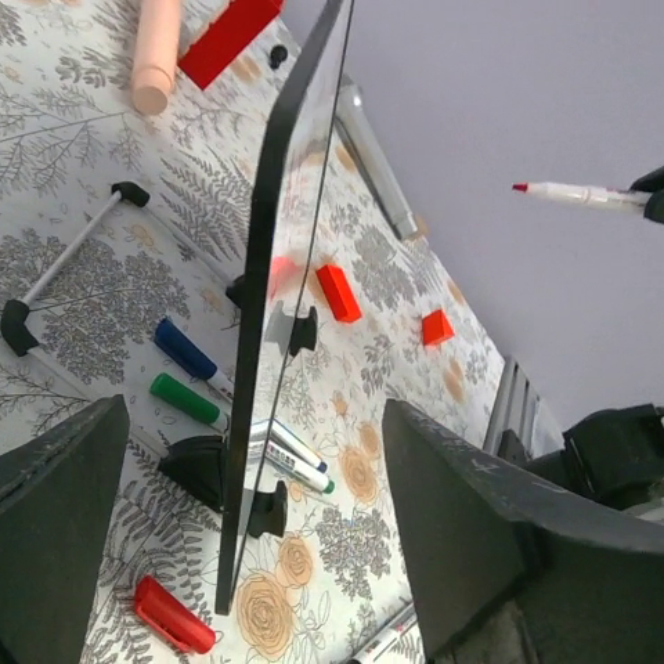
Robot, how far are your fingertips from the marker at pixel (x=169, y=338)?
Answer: 187mm
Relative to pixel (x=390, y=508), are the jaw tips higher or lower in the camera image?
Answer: Higher
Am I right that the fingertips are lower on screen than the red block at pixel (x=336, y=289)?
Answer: Yep
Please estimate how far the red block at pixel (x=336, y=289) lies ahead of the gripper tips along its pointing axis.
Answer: 279mm
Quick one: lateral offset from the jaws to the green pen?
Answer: Left 45mm
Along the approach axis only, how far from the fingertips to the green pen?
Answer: 98mm
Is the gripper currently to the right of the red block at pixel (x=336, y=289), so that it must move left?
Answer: Nope
